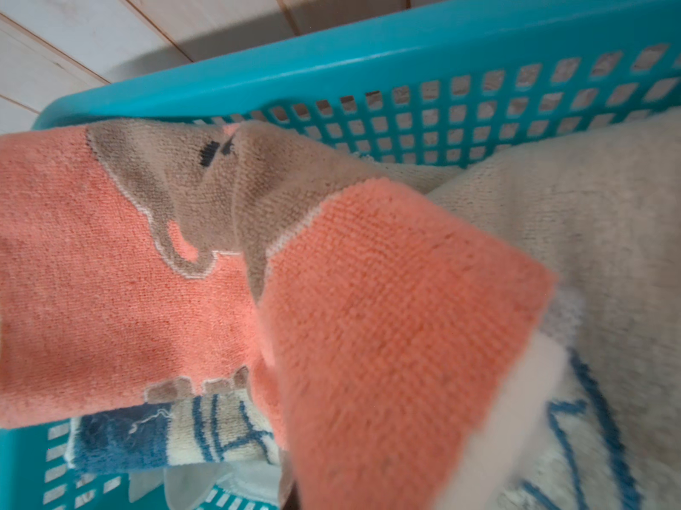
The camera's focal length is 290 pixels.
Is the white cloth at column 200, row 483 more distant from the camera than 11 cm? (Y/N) Y
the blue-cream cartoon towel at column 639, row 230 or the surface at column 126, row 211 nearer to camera the blue-cream cartoon towel at column 639, row 230
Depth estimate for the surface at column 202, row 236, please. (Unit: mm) 113 mm
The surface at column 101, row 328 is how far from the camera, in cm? 12.8 cm
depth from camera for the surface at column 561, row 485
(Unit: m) 0.091 m
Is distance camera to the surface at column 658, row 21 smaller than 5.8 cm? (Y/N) N
